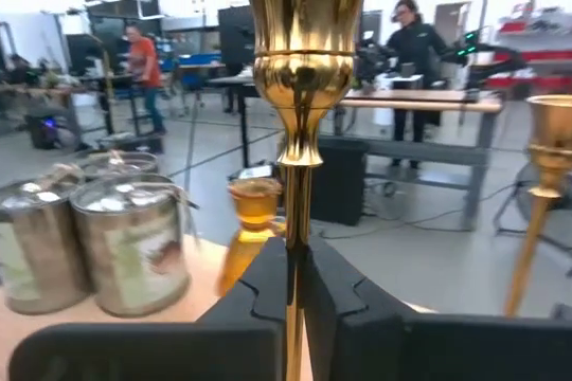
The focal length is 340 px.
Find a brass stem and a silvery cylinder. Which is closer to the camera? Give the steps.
Brass stem: pixel (538, 217), depth ≈ 17.1 cm
Silvery cylinder: pixel (126, 206), depth ≈ 23.6 cm
Compare the depths: 17.1 < 23.6
Answer: brass stem
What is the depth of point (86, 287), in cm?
28.1
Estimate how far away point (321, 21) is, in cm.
8.2
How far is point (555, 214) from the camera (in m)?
1.99
